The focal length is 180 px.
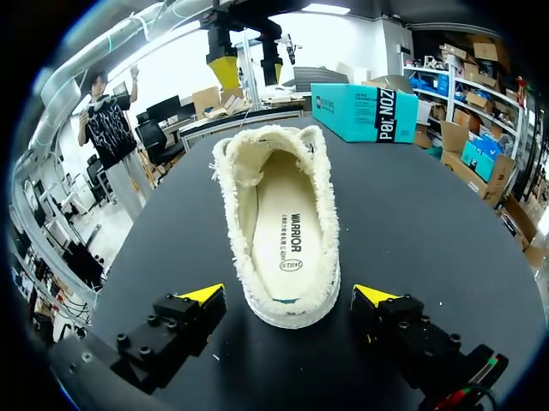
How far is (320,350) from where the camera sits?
0.10m

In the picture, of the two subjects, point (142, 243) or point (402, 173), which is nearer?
point (142, 243)

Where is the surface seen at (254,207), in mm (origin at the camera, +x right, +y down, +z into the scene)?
(-32, -11, 177)

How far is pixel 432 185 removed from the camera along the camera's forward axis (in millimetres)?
243

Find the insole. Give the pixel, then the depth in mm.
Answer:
(279, 235), 159 mm

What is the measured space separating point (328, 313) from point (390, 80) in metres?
2.67

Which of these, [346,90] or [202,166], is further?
[202,166]

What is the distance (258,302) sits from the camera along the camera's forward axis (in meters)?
0.10

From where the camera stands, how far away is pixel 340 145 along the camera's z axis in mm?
387

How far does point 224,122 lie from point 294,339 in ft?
4.62

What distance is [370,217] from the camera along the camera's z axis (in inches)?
7.96

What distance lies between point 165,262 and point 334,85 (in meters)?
0.50

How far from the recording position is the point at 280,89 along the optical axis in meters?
2.40

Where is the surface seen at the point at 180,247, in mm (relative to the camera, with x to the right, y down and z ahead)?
(-132, 37, 196)

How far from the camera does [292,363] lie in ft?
0.32

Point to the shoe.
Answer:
(279, 215)

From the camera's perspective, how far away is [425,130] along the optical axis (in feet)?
4.54

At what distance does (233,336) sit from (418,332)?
0.13 metres

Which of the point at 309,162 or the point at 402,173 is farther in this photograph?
the point at 402,173
